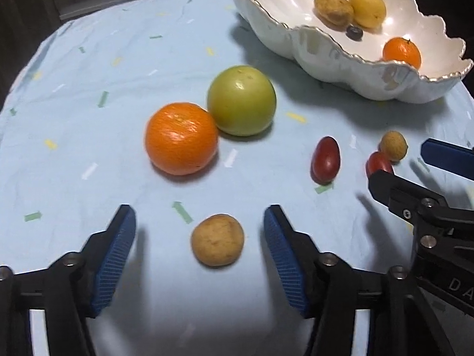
What width must the gripper clear to close on the small brown fruit at 217,240?
Approx. 1.1 inches
which is deeper the green fruit at 241,101 or the cloth-covered table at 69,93
The cloth-covered table
